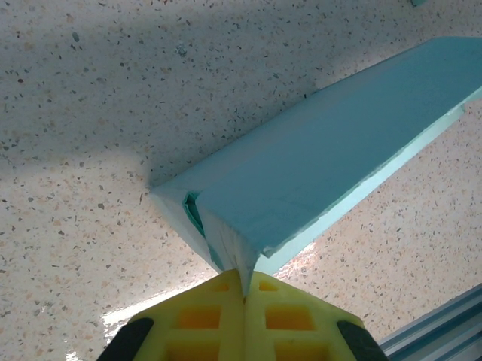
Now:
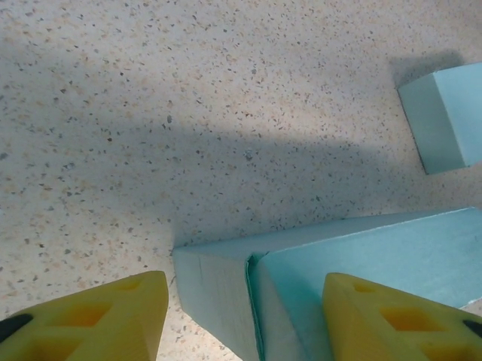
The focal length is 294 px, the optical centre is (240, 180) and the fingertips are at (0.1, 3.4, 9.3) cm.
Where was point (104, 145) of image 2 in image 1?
[17, 89]
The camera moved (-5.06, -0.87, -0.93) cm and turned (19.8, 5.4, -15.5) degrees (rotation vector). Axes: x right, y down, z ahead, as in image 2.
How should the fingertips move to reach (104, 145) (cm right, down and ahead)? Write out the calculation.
In image 1: (17, 89)
Lens distortion: small
Corrected for the turn = (17, 89) rotated by (-19.8, -5.4, 15.5) degrees = (10, 131)
Parallax in x = 10 - 104 = -94 px
Pixels from centre = 10 - 240 = -230 px
Depth = (focal length · move right - pixels from centre · move ahead) / parallax = (294 · (-5.06) - (-230) · (-0.93)) / (-94) = (-1487.64 - 213.9) / (-94) = -1701.54 / (-94) = 18.1 cm
Right of the camera = (x - centre x) · depth / focal length = (104 - 240) · 18.1 / 294 = -8.4 cm
Down from the camera = (y - centre y) · depth / focal length = (145 - 180) · 18.1 / 294 = -2.2 cm
Offset = (right, down, depth) - fingertips = (-8.4, -2.2, 18.1) - (0.1, 3.4, 9.3) = (-8.5, -5.6, 8.8) cm
Between the fingers? no
